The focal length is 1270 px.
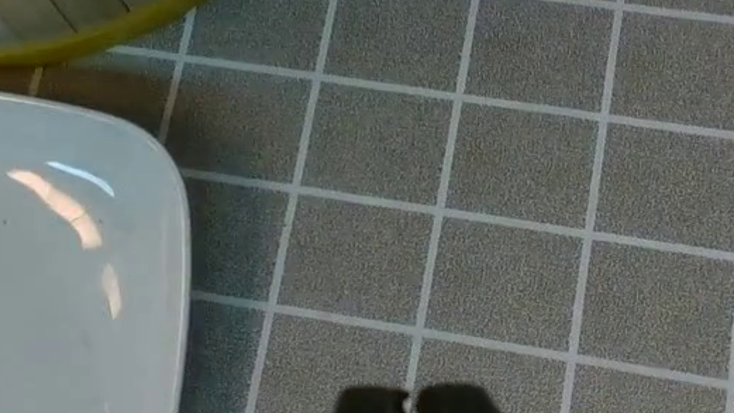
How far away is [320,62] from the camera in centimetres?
43.0

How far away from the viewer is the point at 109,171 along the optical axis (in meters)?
0.411

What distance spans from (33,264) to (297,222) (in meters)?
0.087

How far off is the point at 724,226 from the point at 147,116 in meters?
0.193

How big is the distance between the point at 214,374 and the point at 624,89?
161mm

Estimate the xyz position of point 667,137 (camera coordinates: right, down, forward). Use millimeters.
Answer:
(97, -22, 412)

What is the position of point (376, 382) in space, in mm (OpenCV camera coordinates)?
(3, 55, 401)

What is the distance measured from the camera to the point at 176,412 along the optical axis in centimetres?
38.6

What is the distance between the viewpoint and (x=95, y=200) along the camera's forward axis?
417 millimetres

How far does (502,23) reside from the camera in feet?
1.401

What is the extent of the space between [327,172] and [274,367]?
66 millimetres

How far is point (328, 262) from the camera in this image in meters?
0.413

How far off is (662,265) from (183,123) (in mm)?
164

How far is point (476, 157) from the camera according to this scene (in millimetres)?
416

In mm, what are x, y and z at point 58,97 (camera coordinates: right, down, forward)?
(-106, -37, 437)

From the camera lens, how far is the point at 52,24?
1.358 feet

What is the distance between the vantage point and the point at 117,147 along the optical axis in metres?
0.406

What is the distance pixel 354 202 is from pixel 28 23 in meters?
0.120
